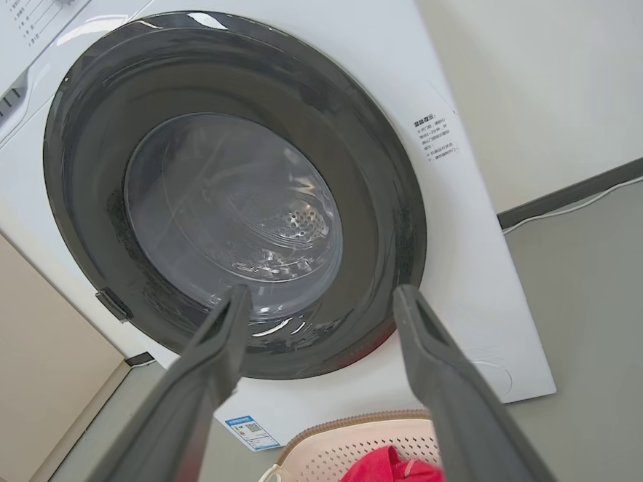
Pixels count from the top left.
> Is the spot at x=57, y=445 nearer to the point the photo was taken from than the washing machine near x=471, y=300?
no
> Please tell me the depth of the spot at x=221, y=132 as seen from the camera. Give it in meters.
~0.404m
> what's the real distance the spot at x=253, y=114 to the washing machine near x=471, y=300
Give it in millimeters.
~347mm
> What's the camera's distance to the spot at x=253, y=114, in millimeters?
~359mm
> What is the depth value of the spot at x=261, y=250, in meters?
~0.514m
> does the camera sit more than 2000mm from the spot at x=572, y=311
no
